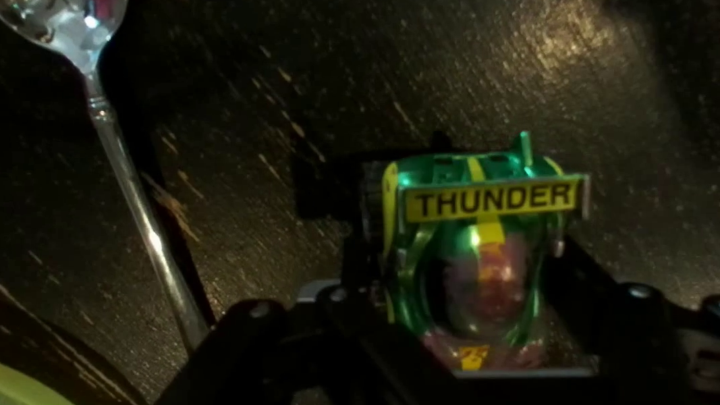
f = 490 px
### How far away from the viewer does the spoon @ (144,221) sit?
16.3cm

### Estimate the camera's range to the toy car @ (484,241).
13.3cm

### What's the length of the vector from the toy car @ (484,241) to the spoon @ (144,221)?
10.9cm

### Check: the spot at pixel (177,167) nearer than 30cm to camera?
yes

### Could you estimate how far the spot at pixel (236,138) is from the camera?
16.6cm

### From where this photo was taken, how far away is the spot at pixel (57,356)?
18.1cm

